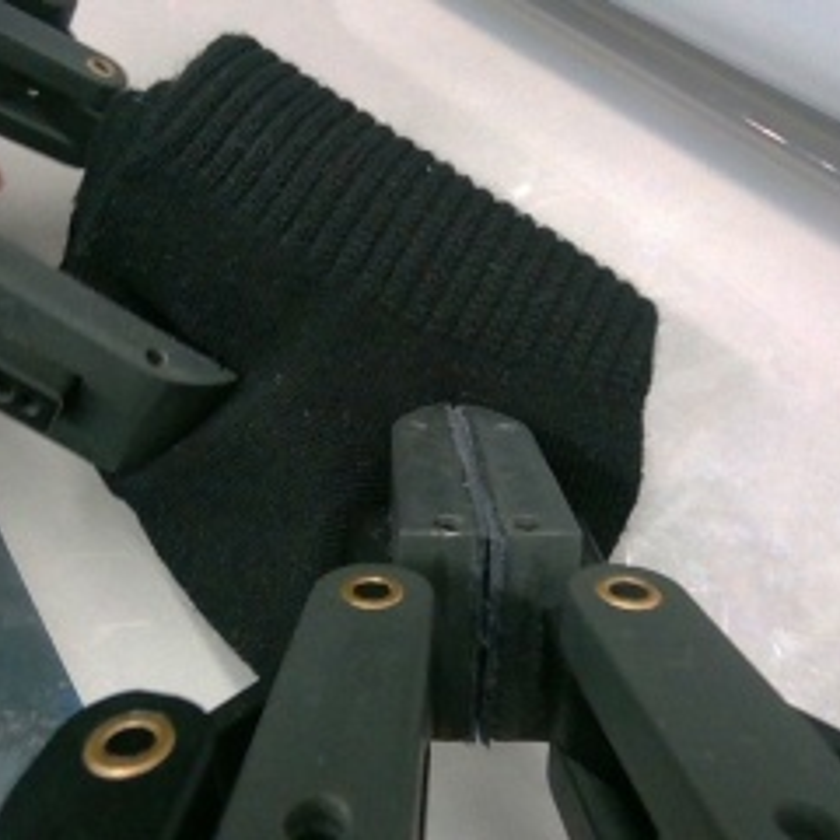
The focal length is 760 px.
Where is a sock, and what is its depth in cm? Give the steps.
Pixel: (383, 264)
Edges: (197, 597), (466, 179)
Apparent span = √((466 − 197)² + (597 − 179)²) = 497 px
Physical span ≈ 6.9 cm
Distance from the camera = focal length × physical span ÷ apparent span = 760 × 6.9 ÷ 497 = 10.6 cm
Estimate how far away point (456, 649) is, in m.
0.074
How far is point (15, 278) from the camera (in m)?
0.098
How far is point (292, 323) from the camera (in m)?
0.101
